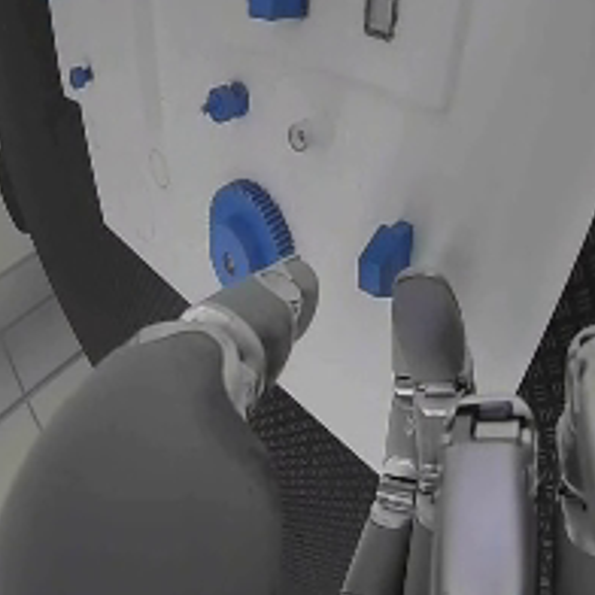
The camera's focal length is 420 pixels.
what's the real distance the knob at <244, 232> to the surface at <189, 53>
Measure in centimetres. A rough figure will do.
~8 centimeters
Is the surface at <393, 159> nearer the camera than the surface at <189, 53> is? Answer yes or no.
Yes
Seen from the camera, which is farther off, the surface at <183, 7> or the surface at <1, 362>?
The surface at <1, 362>
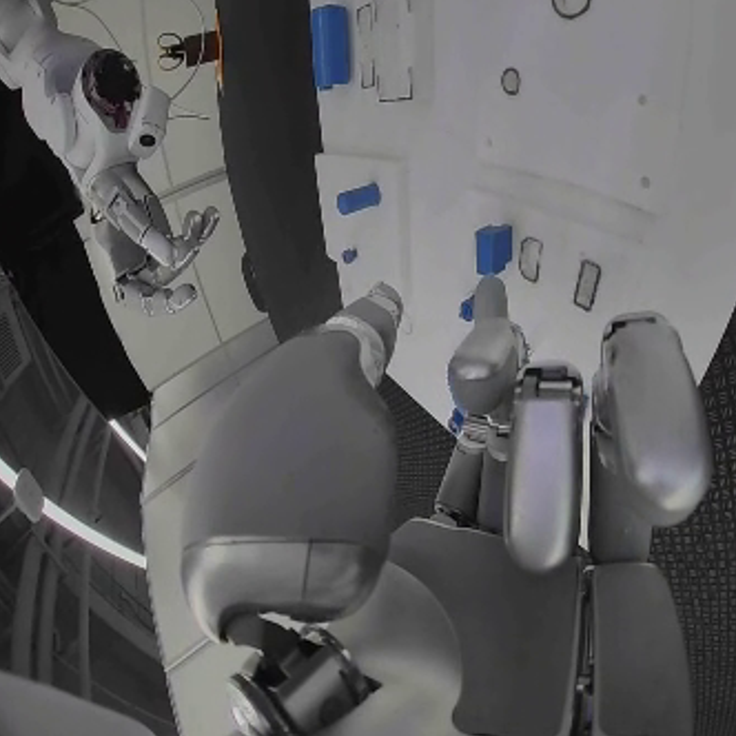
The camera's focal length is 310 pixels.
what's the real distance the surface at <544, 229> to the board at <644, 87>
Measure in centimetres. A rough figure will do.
~8 centimeters
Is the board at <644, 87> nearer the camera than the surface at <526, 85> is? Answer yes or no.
Yes
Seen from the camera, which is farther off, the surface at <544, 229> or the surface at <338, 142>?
The surface at <338, 142>
